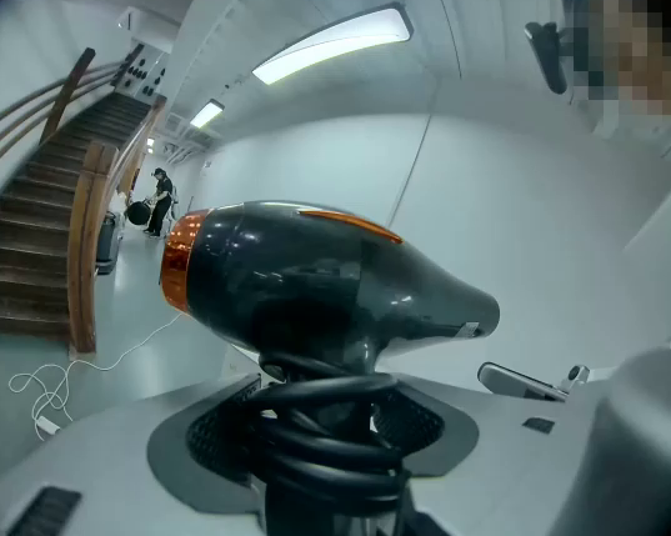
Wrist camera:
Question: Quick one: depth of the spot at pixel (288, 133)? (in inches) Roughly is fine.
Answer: 67

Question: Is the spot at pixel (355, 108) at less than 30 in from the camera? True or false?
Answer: false

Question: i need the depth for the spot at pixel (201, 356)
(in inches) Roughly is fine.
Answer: 61

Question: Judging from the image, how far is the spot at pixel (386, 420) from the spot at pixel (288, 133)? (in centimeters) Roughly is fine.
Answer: 226

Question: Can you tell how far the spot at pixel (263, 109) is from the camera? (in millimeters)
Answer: 2119

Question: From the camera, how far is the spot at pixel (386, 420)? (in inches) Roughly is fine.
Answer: 3

